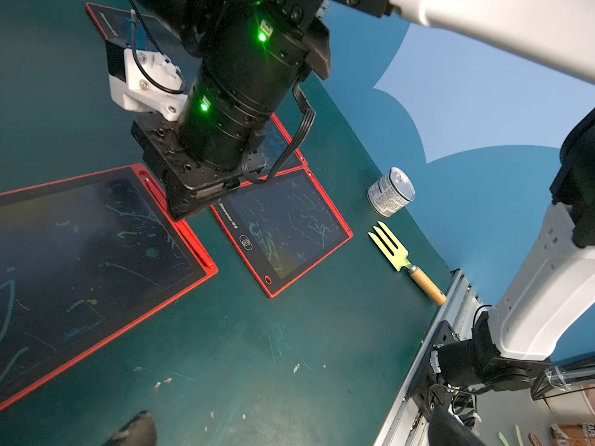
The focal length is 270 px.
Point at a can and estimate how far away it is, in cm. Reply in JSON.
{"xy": [391, 191], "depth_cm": 51.7}
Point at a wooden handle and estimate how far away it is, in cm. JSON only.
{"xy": [424, 282], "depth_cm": 51.2}
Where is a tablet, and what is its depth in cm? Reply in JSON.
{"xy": [282, 222], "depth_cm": 38.7}
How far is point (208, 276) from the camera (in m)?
0.293
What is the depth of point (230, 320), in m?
0.288
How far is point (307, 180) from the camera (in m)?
0.460
